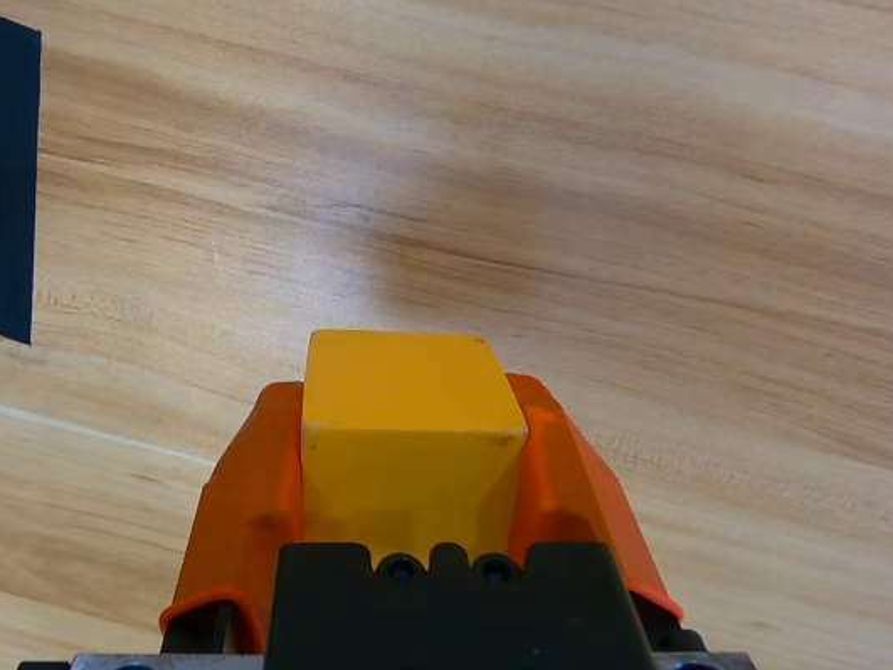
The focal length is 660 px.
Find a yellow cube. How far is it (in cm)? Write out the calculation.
Pixel: (412, 416)
Edge pixels: (303, 443), (518, 452)
Size in pixels = sqrt((518 - 303)**2 + (452 - 443)**2) = 215 px
Physical size ~ 3.8 cm
Depth = focal length * physical size / size in pixels = 660 * 3.8 / 215 = 11.7 cm
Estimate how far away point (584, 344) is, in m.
0.210
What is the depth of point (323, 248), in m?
0.207
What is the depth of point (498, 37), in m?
0.179
